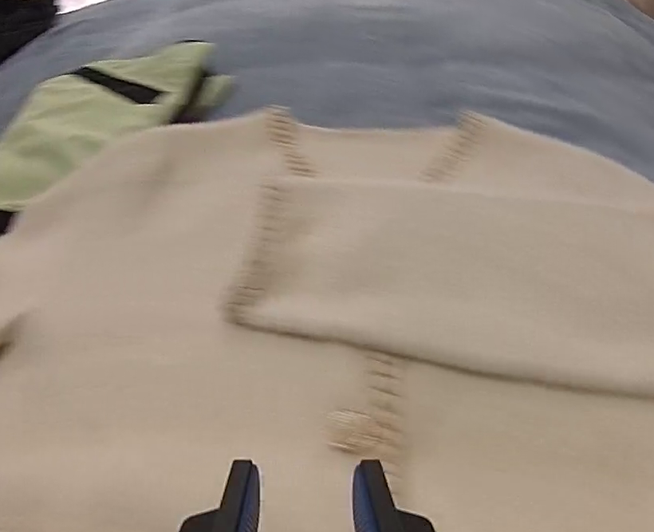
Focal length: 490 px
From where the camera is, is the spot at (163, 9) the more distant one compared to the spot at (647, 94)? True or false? true
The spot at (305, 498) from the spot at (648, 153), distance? Around 45.3 centimeters.
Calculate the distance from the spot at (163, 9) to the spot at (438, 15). Just about 58.0 centimeters.
